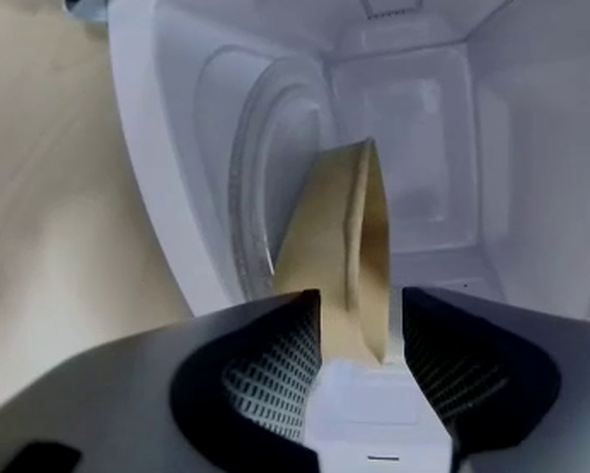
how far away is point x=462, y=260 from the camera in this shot 30.8 cm
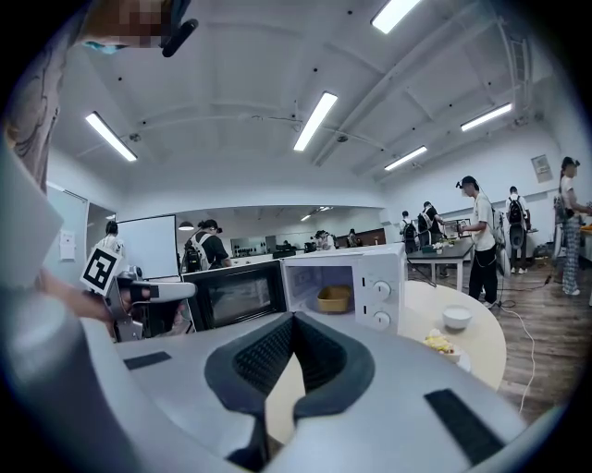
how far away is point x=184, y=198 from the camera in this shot 249.6 cm
